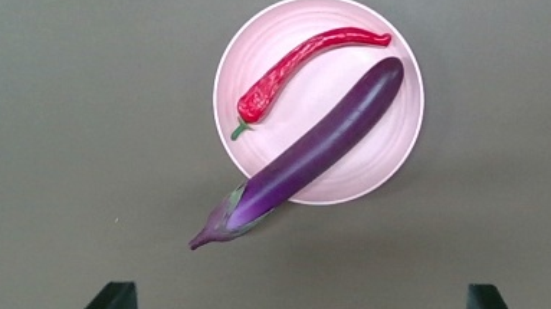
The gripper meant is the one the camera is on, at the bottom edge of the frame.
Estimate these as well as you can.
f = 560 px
### Ignoring left-right and up-down, how far ahead of the fingers along the approach axis is the pink plate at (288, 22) (cm)?
37.5

### What is the forward (approach-axis) distance from the jaw tips to the eggplant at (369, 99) (cm)?
33.2

### tool tip to the red chili pepper, distance please
[cm]
36.5

### According to the camera on the gripper, do we move up or down to point at the pink plate?
up

